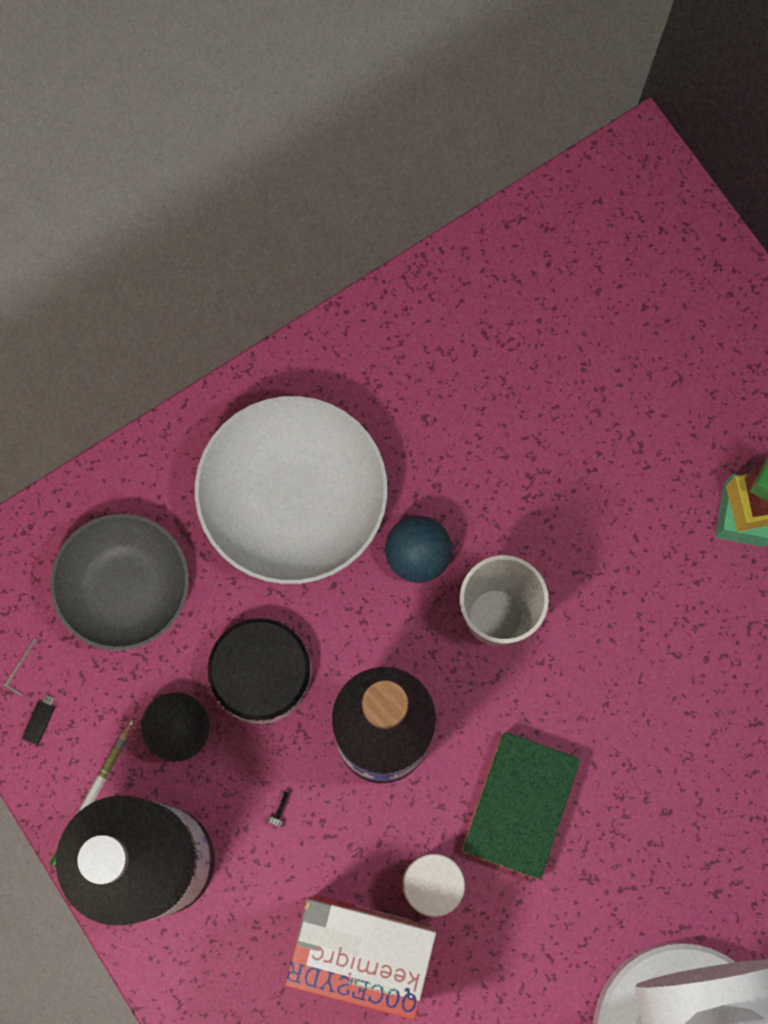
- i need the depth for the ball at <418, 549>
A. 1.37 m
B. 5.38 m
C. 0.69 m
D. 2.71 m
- A. 1.37 m
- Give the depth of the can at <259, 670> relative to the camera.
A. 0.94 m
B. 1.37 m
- B. 1.37 m
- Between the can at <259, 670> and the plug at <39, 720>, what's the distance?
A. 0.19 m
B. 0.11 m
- A. 0.19 m
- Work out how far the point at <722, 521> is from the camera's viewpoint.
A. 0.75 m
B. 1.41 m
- B. 1.41 m
